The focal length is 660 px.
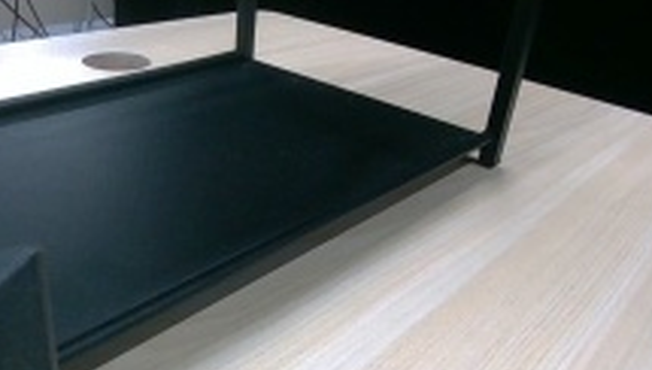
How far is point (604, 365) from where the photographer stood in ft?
0.759

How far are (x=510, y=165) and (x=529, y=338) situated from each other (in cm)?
16.7

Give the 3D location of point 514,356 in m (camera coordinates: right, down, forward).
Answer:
(0.066, 0.061, 0.231)

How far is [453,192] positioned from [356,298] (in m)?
0.117

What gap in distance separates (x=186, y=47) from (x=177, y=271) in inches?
14.19

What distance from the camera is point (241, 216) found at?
0.278 metres

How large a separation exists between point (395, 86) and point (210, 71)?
14.5cm

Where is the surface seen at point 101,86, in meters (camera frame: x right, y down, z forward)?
(-0.133, -0.058, 0.390)

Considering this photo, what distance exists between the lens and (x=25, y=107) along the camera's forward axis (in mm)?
357

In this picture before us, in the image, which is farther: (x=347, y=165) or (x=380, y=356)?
(x=347, y=165)

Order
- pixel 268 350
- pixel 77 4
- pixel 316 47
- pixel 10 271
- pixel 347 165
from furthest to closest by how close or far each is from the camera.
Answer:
1. pixel 77 4
2. pixel 316 47
3. pixel 347 165
4. pixel 268 350
5. pixel 10 271

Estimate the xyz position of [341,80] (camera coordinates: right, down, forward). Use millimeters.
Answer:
(11, -79, 508)

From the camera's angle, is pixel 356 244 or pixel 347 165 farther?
pixel 347 165

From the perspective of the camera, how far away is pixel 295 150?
13.65 inches

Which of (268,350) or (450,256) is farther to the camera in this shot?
(450,256)

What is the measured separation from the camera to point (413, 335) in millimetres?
236

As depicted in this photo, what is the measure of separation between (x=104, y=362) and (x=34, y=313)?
12.9cm

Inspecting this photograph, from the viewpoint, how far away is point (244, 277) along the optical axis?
25.5 centimetres

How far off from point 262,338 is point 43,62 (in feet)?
1.159

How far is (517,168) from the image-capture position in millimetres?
385

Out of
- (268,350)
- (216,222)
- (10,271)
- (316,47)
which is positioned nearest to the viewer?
(10,271)

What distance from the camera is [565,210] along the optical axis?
34.2 cm

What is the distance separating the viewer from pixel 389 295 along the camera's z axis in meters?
0.257
